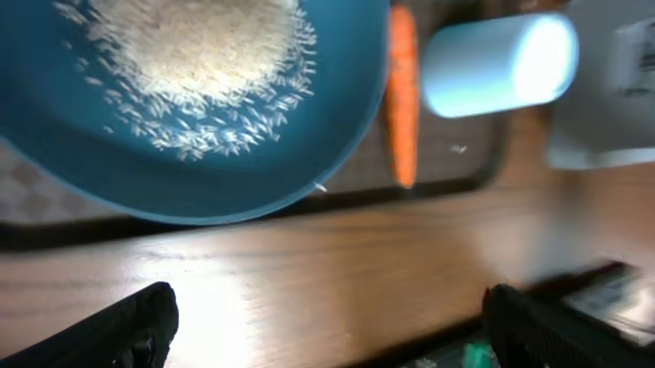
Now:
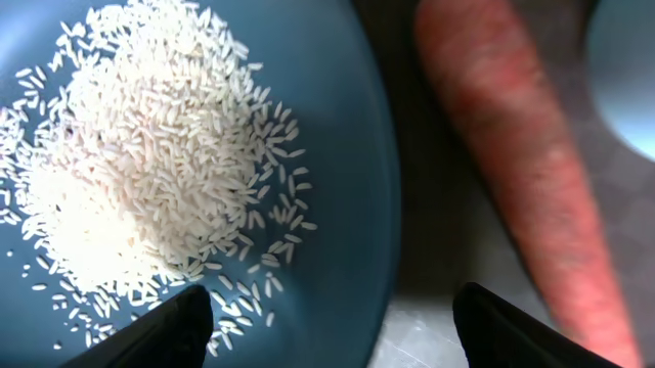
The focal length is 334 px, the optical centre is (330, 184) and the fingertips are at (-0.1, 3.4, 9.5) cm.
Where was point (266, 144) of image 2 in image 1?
[297, 41]
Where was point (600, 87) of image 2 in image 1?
[428, 71]
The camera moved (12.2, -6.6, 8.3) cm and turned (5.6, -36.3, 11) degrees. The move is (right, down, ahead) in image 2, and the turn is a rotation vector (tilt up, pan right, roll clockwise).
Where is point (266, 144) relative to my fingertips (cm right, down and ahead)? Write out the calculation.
Same point in image 1: (297, 41)
Lens distortion: small
Without the rotation = (297, 41) rotated by (-5.6, 36.3, -11) degrees = (495, 52)
Disparity in x = 495 - 266 = 229 px
Pixels from centre = 495 - 330 = 165 px
Depth = (focal length * move right - pixels from centre * move ahead) / disparity = (334 * 12.2 - 165 * 8.3) / 229 = (4074.8 - 1369.5) / 229 = 2705.3 / 229 = 11.8 cm
Right of the camera = (x - centre x) * depth / focal length = (266 - 330) * 11.8 / 334 = -2.3 cm
Down from the camera = (y - centre y) * depth / focal length = (144 - 184) * 11.8 / 334 = -1.4 cm
From the fingertips = (right, down, depth) - fingertips = (-2.3, -1.4, 11.8) - (-0.1, 3.4, 9.5) = (-2.2, -4.8, 2.3) cm
If I closed now, would that point be between the fingertips? no
